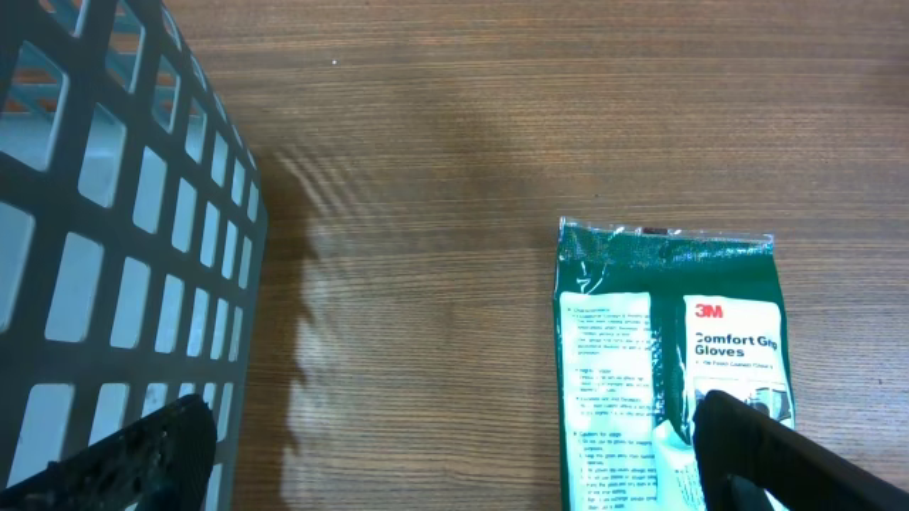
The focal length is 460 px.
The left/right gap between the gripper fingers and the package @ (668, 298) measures 4.8 inches right.
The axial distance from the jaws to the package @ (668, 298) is 6.2 inches.
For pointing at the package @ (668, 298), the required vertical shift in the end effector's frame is down.
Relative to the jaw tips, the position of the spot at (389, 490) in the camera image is lower.
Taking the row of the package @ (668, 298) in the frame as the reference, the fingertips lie below it.
